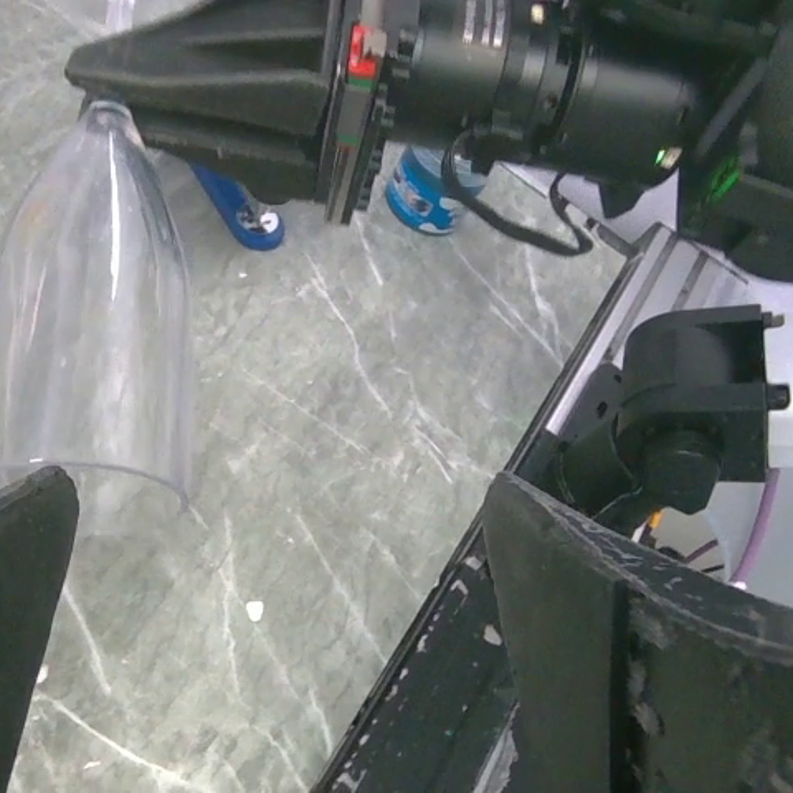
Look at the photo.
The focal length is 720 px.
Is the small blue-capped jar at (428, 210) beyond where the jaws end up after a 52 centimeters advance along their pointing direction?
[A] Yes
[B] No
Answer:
B
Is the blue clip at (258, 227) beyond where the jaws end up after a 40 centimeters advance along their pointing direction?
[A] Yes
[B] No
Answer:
B
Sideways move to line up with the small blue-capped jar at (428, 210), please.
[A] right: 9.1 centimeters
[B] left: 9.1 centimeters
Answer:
A
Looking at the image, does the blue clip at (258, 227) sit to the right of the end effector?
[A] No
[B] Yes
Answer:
A
